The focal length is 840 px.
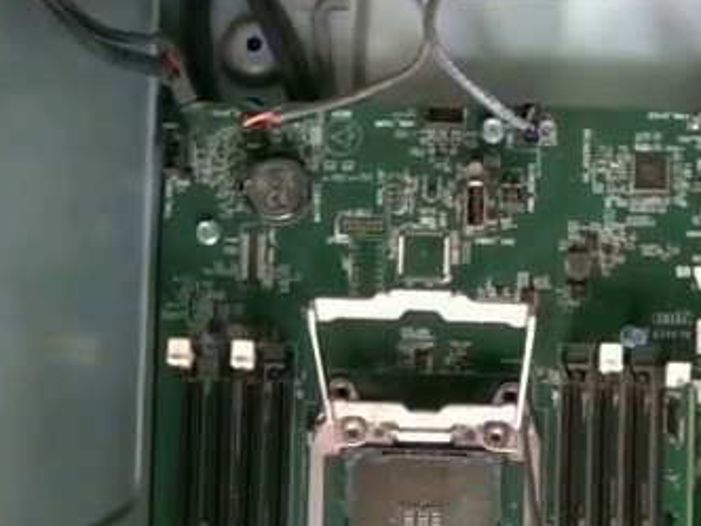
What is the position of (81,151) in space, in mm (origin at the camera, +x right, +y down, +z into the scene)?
(-73, -30, 236)

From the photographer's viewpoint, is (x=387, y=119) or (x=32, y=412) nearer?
(x=32, y=412)

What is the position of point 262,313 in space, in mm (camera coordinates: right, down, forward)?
(-29, 17, 283)

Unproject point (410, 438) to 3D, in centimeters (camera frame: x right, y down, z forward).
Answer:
(2.0, 5.7, 26.7)

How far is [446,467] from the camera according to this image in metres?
0.266

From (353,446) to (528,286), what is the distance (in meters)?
0.078

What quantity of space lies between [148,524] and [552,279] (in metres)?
0.158

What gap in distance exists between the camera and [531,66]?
293mm

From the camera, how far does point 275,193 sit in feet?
0.915

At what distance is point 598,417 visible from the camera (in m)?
0.260

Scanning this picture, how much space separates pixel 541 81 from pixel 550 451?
12.8cm

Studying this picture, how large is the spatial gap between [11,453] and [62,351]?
0.112ft

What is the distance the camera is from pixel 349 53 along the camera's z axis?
0.997ft

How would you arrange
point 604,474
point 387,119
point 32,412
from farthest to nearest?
point 387,119
point 604,474
point 32,412

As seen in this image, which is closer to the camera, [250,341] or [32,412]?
[32,412]

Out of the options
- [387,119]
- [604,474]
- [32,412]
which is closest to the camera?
[32,412]

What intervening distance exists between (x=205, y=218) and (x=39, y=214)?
0.079m

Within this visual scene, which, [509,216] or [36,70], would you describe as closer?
[36,70]

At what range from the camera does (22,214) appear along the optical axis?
20.5 cm

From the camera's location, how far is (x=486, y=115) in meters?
0.279

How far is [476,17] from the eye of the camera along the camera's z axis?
0.974 feet

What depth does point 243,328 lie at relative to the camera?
282mm

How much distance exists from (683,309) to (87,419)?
187 millimetres
